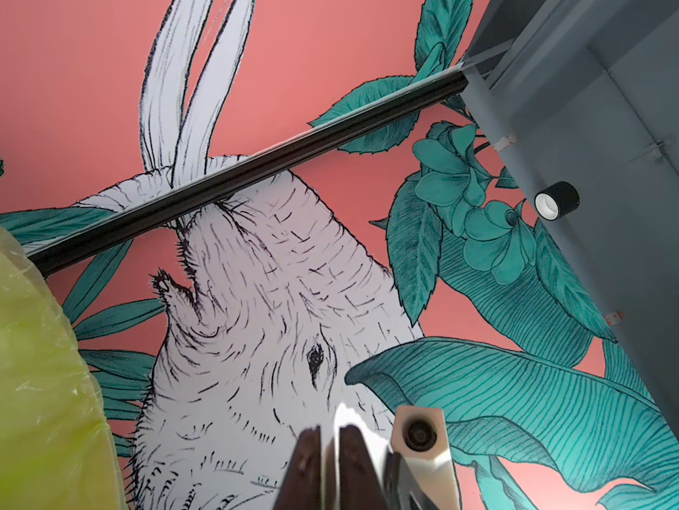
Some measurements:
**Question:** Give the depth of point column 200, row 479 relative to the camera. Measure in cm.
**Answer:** Estimated at 57.5 centimeters.

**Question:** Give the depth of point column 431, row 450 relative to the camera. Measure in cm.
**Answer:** Estimated at 24.9 centimeters.

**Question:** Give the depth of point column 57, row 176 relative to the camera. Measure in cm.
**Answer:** Estimated at 46.4 centimeters.

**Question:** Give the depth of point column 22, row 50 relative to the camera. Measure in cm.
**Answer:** Estimated at 30.5 centimeters.

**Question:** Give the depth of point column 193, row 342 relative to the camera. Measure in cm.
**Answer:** Estimated at 61.2 centimeters.

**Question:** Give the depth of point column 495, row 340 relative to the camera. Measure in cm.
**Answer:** Estimated at 66.1 centimeters.

